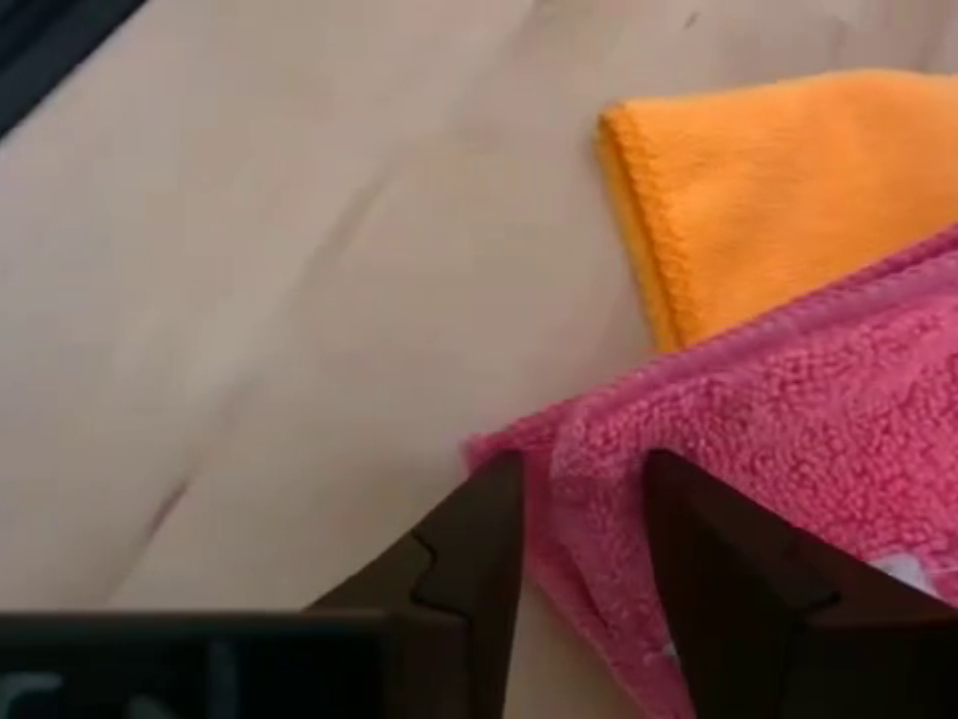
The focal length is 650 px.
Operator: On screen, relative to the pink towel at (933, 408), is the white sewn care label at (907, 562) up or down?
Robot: Down
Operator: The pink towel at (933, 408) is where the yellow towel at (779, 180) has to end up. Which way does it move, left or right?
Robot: Right
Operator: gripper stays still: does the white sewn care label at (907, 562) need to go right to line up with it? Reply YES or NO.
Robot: NO
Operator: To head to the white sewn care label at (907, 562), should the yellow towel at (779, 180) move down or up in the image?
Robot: Down
